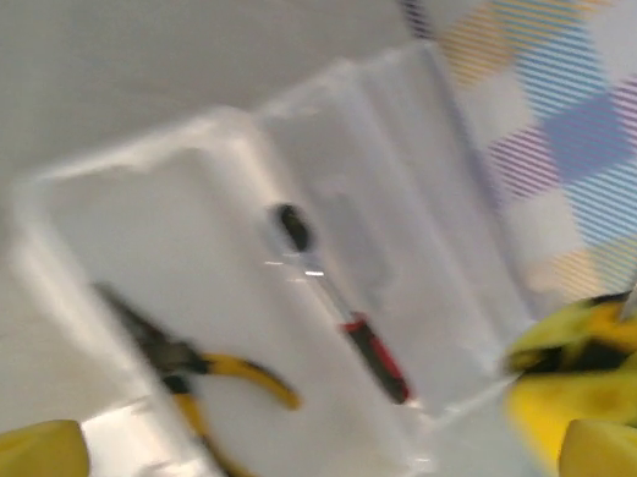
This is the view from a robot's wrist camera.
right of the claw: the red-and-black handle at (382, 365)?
yes
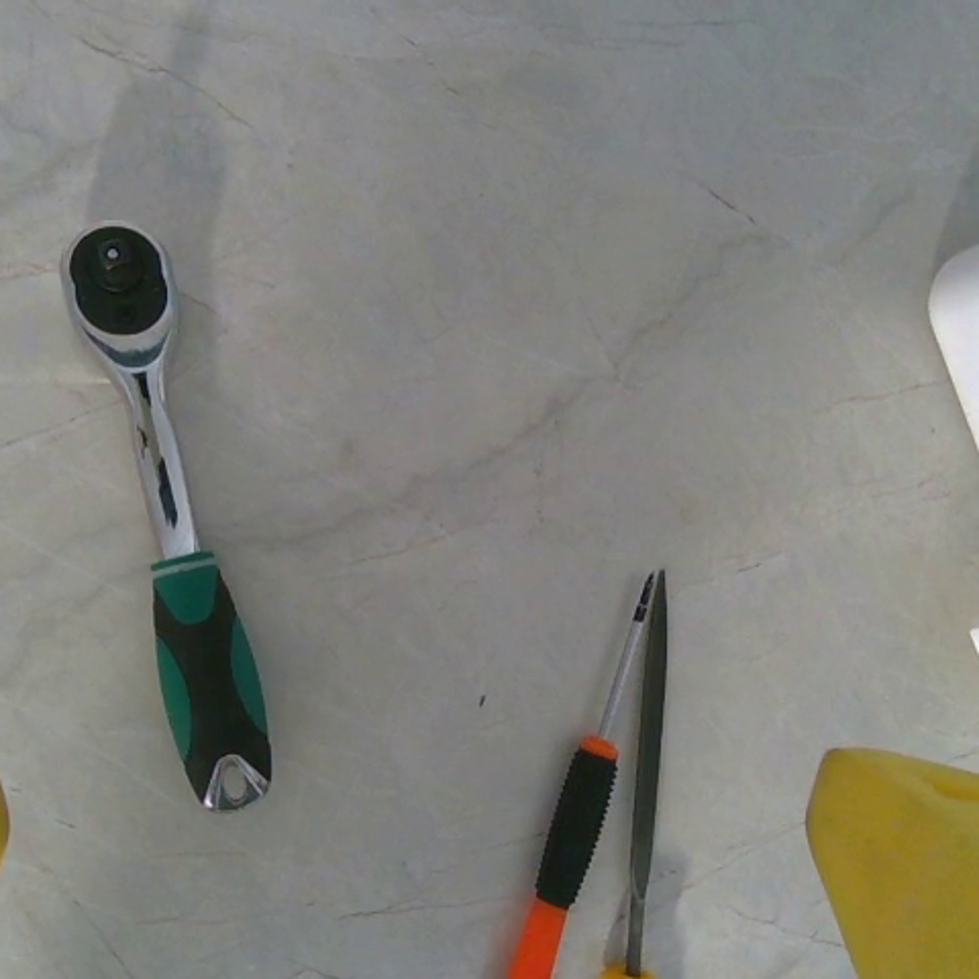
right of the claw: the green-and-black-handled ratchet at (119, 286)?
no
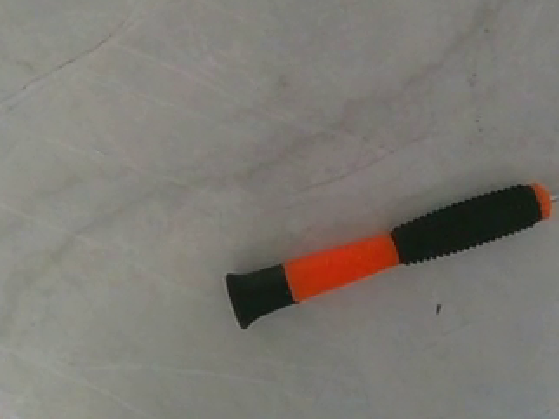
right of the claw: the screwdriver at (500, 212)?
yes
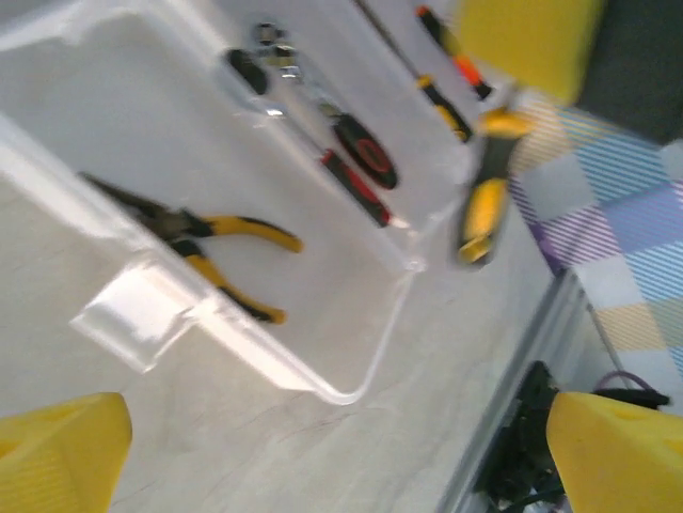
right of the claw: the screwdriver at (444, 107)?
yes
